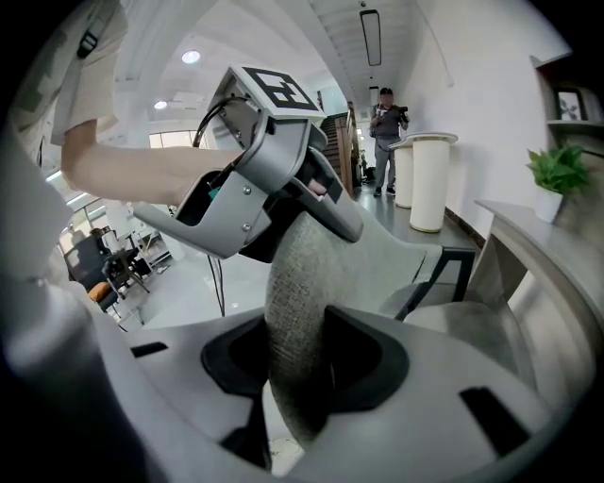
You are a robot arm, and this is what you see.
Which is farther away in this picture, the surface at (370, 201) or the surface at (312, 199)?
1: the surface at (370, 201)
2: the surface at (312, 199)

1: the surface at (370, 201)

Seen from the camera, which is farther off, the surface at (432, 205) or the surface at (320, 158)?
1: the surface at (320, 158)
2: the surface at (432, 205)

2: the surface at (432, 205)

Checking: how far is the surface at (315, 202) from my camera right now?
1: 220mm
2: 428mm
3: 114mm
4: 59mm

3: 114mm

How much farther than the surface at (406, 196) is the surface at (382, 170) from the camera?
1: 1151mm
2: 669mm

2: 669mm

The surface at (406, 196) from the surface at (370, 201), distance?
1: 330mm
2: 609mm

2: 609mm

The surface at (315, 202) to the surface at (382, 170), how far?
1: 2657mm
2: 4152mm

1: 2657mm

